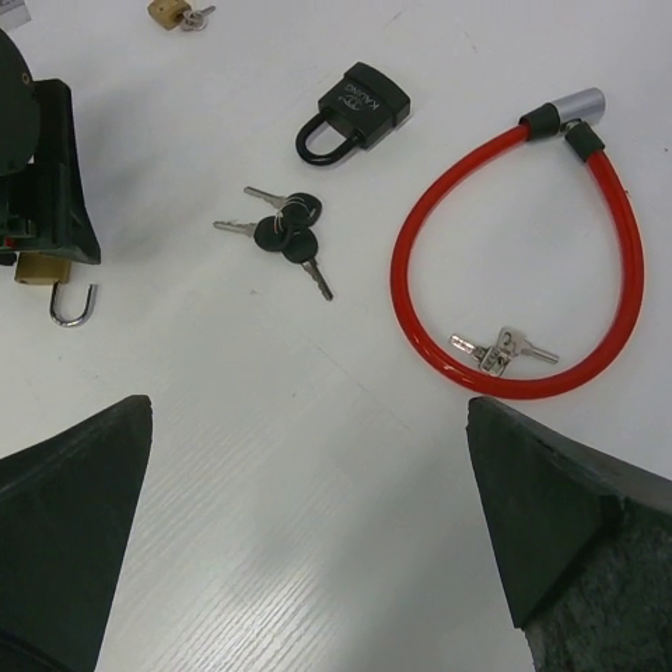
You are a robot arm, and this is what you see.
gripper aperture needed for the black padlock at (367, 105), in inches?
Probably around 2.1 in.

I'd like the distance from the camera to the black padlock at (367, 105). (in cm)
That's 40.8 cm.

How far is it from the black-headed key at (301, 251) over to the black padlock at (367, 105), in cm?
Looks like 12.3 cm.

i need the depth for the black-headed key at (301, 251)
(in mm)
Close to 391 mm.

